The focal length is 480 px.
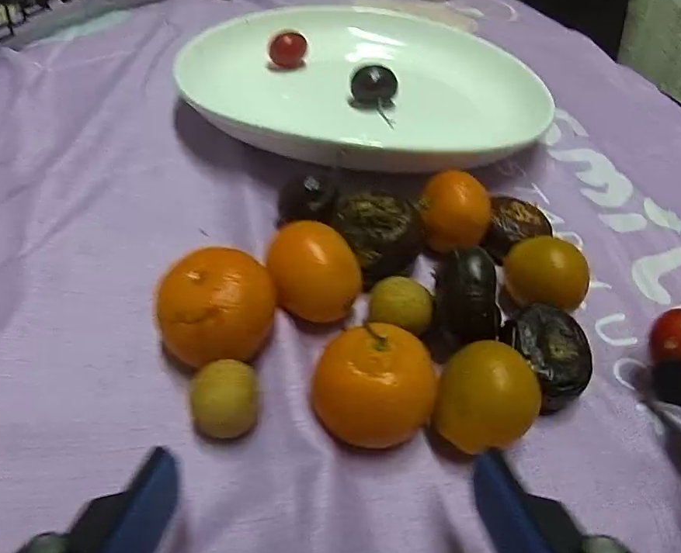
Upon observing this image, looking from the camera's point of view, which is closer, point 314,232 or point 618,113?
point 314,232

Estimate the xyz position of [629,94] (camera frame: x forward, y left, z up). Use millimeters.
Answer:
(404, -298, 196)

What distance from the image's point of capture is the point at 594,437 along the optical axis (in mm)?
158

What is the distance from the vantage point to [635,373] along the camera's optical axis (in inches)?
7.09

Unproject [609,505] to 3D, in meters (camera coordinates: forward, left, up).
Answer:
(0.136, -0.098, -0.079)

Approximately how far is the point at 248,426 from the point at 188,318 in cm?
4.1

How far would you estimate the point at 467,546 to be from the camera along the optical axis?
0.419ft

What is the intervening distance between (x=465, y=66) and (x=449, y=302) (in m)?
0.275

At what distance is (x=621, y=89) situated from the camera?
40.9 centimetres

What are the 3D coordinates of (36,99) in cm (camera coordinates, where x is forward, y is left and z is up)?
(32.2, 25.1, 15.6)

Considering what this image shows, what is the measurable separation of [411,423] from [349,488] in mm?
29

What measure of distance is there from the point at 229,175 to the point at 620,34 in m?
1.734

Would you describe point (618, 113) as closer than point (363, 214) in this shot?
No

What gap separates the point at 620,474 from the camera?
5.70 inches

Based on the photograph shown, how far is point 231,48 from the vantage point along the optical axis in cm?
33.4

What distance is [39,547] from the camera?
61 mm

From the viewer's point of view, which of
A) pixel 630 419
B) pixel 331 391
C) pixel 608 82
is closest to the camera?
pixel 331 391

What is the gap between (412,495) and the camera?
0.141 metres

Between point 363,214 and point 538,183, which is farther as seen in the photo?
point 538,183

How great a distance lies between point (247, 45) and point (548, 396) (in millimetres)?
332

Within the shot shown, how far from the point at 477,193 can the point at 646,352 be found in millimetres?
110

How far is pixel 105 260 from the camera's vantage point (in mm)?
202

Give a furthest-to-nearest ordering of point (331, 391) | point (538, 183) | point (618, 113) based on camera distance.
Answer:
point (618, 113) > point (538, 183) > point (331, 391)
